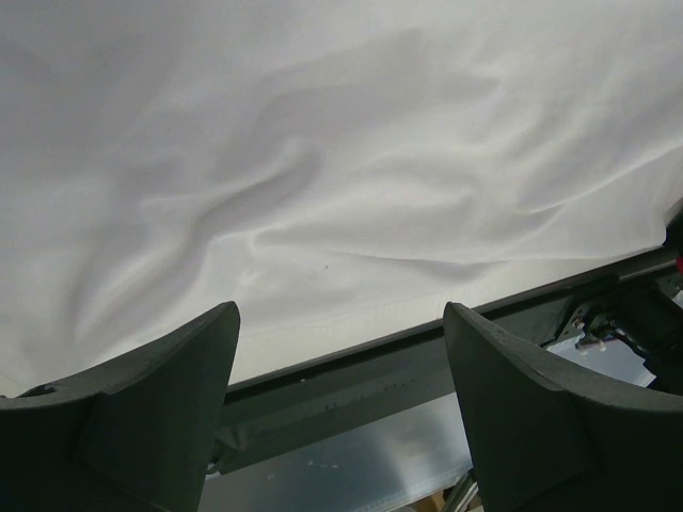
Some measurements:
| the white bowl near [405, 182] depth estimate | No white bowl visible |
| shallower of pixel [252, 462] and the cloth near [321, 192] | The cloth near [321, 192] |
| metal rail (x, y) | [351, 374] |
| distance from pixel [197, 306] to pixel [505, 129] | 9 inches |
